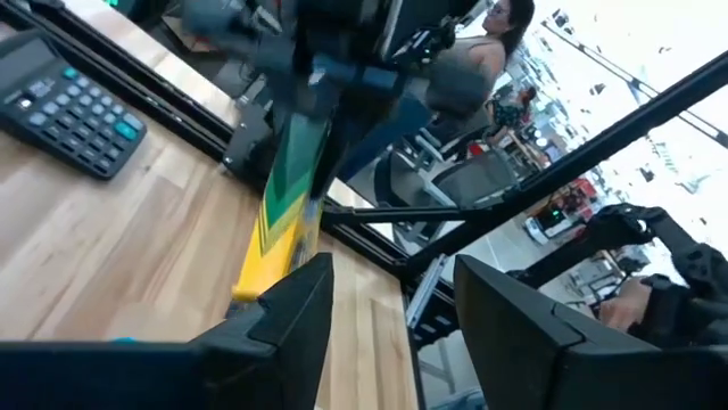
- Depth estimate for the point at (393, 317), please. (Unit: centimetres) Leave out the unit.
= 67.2
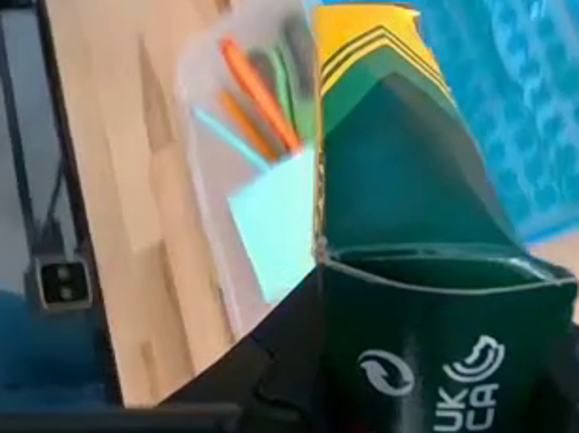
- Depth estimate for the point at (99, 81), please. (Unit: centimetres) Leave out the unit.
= 58.4
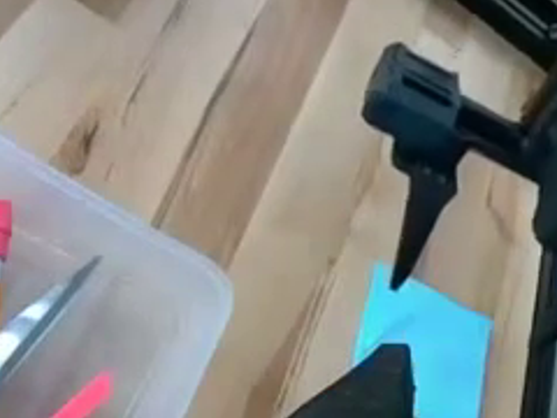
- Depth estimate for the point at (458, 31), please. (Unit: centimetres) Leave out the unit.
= 54.5
